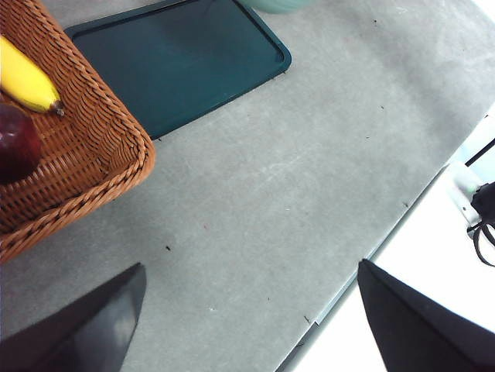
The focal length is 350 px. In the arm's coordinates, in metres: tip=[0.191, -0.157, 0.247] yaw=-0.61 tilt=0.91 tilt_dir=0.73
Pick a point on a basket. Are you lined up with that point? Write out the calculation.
Basket: at (77, 170)
Spot straight below the gripper: (181, 342)
Gap right in the image ≈ -0.115 m
Gap up in the image ≈ 0.145 m
Image right, in the arm's axes = (cos(yaw), sin(yaw)) = (cos(-0.61), sin(-0.61)) = (0.820, -0.573)
Image up, in the arm's axes = (-sin(yaw), cos(yaw)) = (0.573, 0.820)
Move = gap right × image right + gap up × image up = -0.115 × (0.820, -0.573) + 0.145 × (0.573, 0.820) = (-0.011, 0.185) m
Goal = tip + move = (0.191, -0.157) + (-0.011, 0.185) = (0.180, 0.028) m
Length of the move = √((-0.011)² + 0.185²) = 0.185 m
Lined up (within 0.02 m)? 0.185 ≥ 0.02, so no
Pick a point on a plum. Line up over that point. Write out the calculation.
Plum: at (15, 143)
Spot straight below the gripper: (181, 342)
Gap right in the image ≈ -0.149 m
Gap up in the image ≈ 0.129 m
Image right, in the arm's axes = (cos(yaw), sin(yaw)) = (cos(-0.61), sin(-0.61)) = (0.820, -0.573)
Image up, in the arm's axes = (-sin(yaw), cos(yaw)) = (0.573, 0.820)
Move = gap right × image right + gap up × image up = -0.149 × (0.820, -0.573) + 0.129 × (0.573, 0.820) = (-0.048, 0.191) m
Goal = tip + move = (0.191, -0.157) + (-0.048, 0.191) = (0.143, 0.034) m
Length of the move = √((-0.048)² + 0.191²) = 0.197 m
Lined up before the move (within 0.02 m)? 0.197 ≥ 0.02, so no
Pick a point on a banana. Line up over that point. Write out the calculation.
Banana: at (27, 77)
Spot straight below the gripper: (181, 342)
Gap right in the image ≈ -0.164 m
Gap up in the image ≈ 0.203 m
Image right, in the arm's axes = (cos(yaw), sin(yaw)) = (cos(-0.61), sin(-0.61)) = (0.820, -0.573)
Image up, in the arm's axes = (-sin(yaw), cos(yaw)) = (0.573, 0.820)
Move = gap right × image right + gap up × image up = -0.164 × (0.820, -0.573) + 0.203 × (0.573, 0.820) = (-0.018, 0.260) m
Goal = tip + move = (0.191, -0.157) + (-0.018, 0.260) = (0.173, 0.103) m
Length of the move = √((-0.018)² + 0.260²) = 0.261 m
Lined up before the move (within 0.02 m)? 0.261 ≥ 0.02, so no
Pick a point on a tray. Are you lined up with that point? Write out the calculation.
Tray: at (179, 62)
Spot straight below the gripper: (181, 342)
Gap right in the image ≈ -0.038 m
Gap up in the image ≈ 0.316 m
Image right, in the arm's axes = (cos(yaw), sin(yaw)) = (cos(-0.61), sin(-0.61)) = (0.820, -0.573)
Image up, in the arm's axes = (-sin(yaw), cos(yaw)) = (0.573, 0.820)
Move = gap right × image right + gap up × image up = -0.038 × (0.820, -0.573) + 0.316 × (0.573, 0.820) = (0.150, 0.281) m
Goal = tip + move = (0.191, -0.157) + (0.150, 0.281) = (0.341, 0.124) m
Length of the move = √(0.150² + 0.281²) = 0.319 m
Lined up (within 0.02 m)? 0.319 ≥ 0.02, so no
